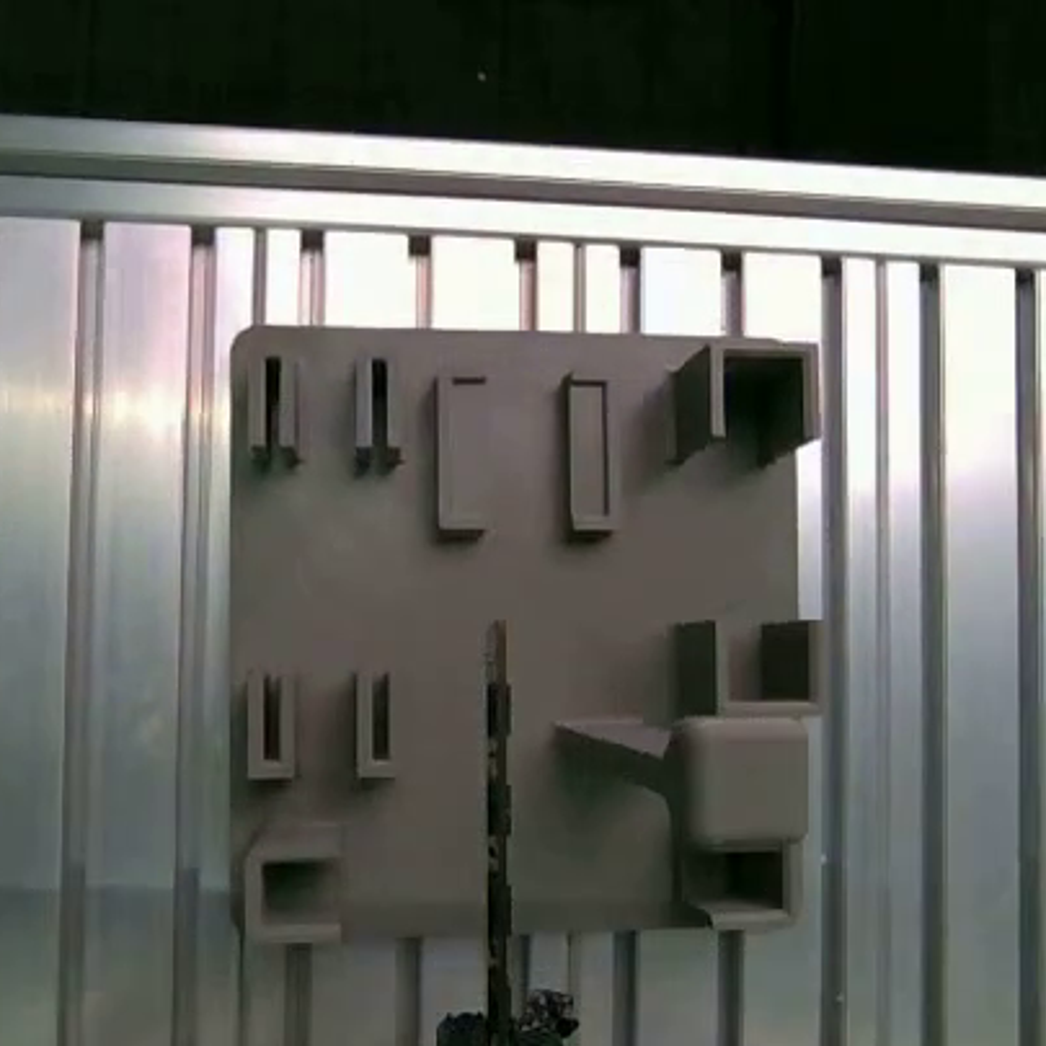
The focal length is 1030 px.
(1) Seen from the camera, which direction should I sweep my arm to get from the grey fixture block @ (492,476) over to the grey holder block @ (295,863): left or right?
Solution: left
(2) Of the right or left border of the picture, which does the grey holder block @ (295,863) sit away from?
Solution: right
